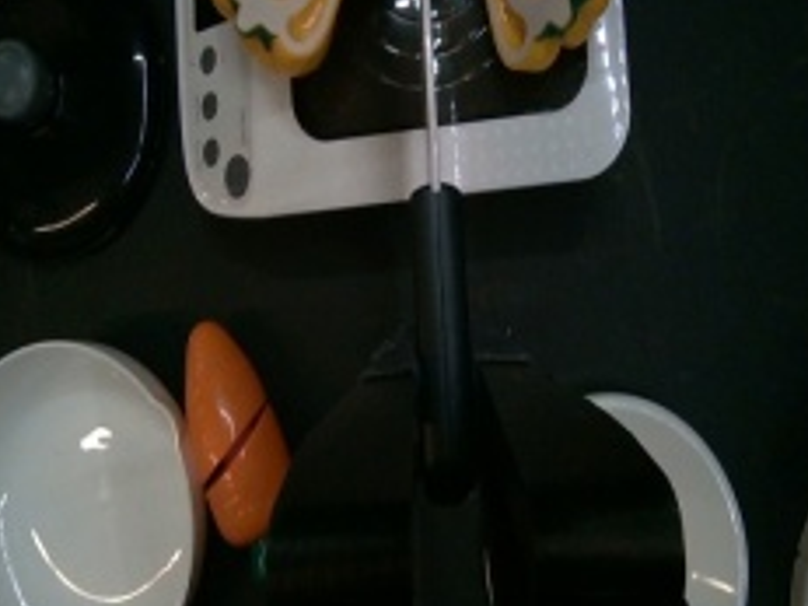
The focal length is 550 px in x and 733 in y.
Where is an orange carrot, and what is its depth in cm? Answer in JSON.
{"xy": [236, 422], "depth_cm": 21.4}
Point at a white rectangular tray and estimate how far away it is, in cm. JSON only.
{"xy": [404, 166], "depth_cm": 20.9}
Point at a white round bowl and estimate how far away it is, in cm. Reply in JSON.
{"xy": [64, 523], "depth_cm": 23.2}
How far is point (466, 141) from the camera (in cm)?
20.8
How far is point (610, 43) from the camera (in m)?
0.207
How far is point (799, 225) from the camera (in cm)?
21.8
